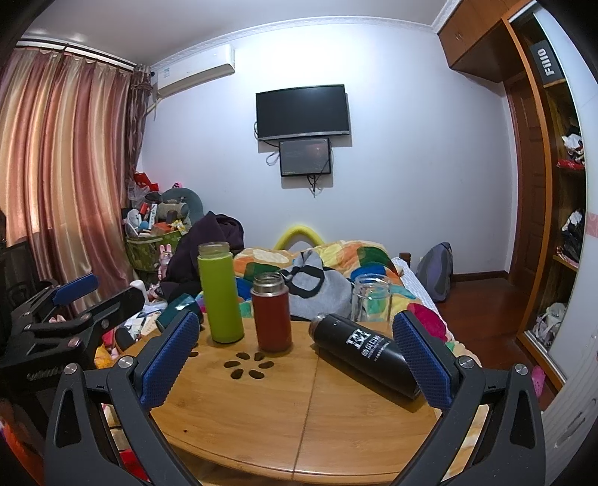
| depth of pixel (103, 253) | 1.4 m |
| depth of pixel (426, 80) | 1.4 m |
| depth of pixel (128, 249) | 1.7 m |
| depth of pixel (276, 145) | 1.8 m |
